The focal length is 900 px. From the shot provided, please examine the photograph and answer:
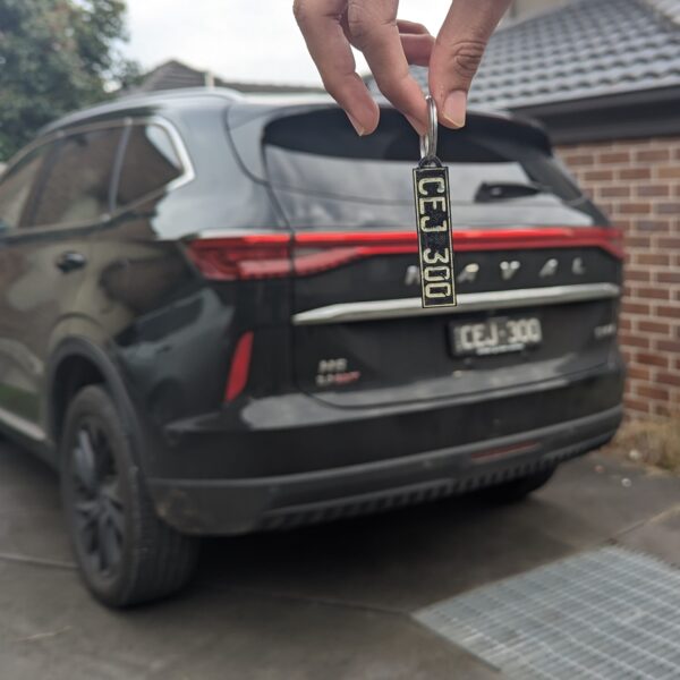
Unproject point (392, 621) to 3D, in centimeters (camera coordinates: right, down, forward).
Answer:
(18, 97, 309)

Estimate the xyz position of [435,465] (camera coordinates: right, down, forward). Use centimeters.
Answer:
(31, 40, 289)

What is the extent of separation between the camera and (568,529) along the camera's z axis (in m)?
3.93

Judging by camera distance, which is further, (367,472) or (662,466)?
(662,466)

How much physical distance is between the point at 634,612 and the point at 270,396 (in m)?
1.55

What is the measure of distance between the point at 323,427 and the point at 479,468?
64 centimetres

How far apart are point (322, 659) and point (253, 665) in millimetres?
219

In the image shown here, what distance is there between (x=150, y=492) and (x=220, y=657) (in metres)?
0.58

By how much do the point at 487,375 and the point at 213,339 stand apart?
984 millimetres

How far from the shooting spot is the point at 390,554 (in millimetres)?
3664

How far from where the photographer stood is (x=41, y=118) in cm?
2059

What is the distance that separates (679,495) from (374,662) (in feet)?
7.17

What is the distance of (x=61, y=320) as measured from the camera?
340 cm

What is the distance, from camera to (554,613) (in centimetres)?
313

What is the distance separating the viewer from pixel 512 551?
3691mm

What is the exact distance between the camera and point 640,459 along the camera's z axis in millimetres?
4938

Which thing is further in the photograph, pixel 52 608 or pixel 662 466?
pixel 662 466

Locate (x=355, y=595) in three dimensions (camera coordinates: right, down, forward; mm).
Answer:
(56, 937, 3303)

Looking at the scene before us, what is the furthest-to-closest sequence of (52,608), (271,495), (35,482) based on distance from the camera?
1. (35,482)
2. (52,608)
3. (271,495)

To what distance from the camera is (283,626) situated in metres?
3.09

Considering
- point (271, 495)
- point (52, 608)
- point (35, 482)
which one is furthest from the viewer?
point (35, 482)

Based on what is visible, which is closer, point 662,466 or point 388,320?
point 388,320

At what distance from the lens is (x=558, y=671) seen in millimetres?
2754
